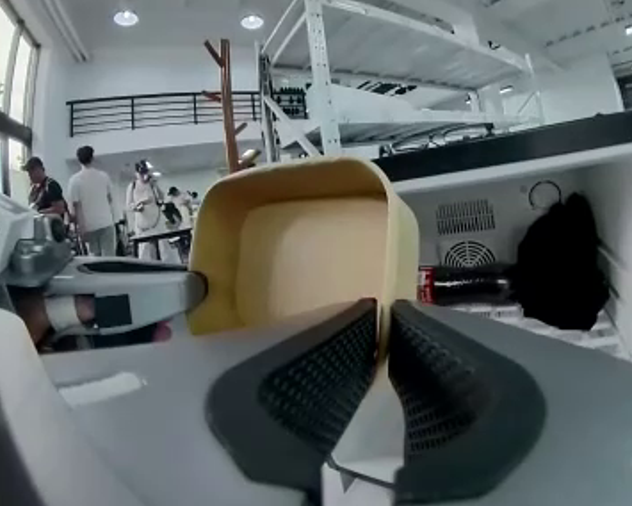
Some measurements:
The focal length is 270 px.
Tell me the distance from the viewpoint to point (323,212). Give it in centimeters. 16.4 centimeters
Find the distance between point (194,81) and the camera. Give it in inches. 204.5 inches
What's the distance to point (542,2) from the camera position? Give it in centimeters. 126.6 centimeters
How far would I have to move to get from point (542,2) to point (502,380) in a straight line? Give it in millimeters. 3497 millimeters
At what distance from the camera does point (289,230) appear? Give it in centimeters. 18.2 centimeters
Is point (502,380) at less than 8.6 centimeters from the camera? Yes
